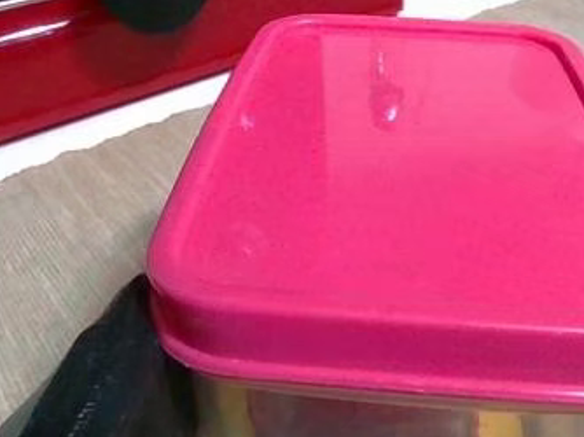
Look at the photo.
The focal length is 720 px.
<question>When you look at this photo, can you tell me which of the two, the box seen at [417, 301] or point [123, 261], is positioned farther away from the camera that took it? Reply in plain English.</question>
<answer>That's point [123, 261].</answer>
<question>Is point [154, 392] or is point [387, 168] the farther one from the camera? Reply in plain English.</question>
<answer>Point [387, 168].</answer>
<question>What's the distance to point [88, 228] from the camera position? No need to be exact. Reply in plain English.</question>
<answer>I'd estimate 0.21 metres.</answer>
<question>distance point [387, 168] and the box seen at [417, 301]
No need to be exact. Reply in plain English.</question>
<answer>They're about 0.03 metres apart.</answer>
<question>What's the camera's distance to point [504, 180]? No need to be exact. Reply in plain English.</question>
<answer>Approximately 0.09 metres.</answer>
